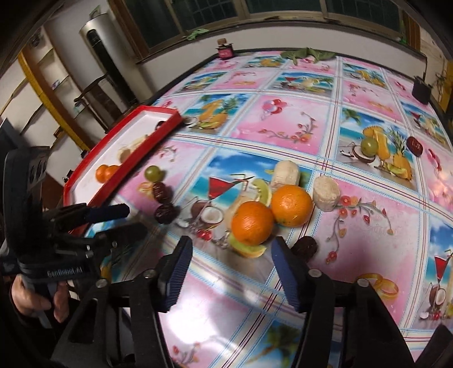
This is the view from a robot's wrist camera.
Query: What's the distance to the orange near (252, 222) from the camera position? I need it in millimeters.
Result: roughly 132 millimeters
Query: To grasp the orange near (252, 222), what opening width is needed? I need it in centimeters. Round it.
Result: roughly 3 centimeters
